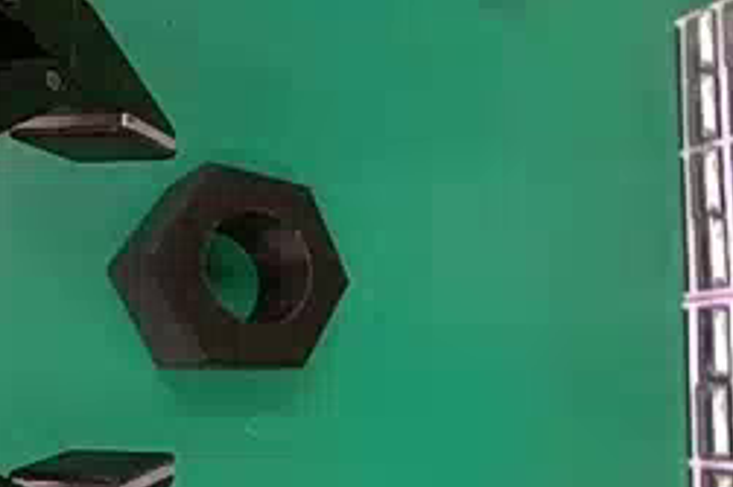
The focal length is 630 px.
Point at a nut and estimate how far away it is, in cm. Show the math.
Position in the image: (167, 301)
Endpoints: (109, 266), (343, 266)
Span in pixels = 343 − 109 = 234 px
Actual span ≈ 10.0 cm
Depth = focal length × actual span ÷ span in pixels = 630 × 10.0 ÷ 234 = 26.9 cm
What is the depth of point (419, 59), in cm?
43.1
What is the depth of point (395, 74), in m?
0.416
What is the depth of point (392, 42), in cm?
41.6
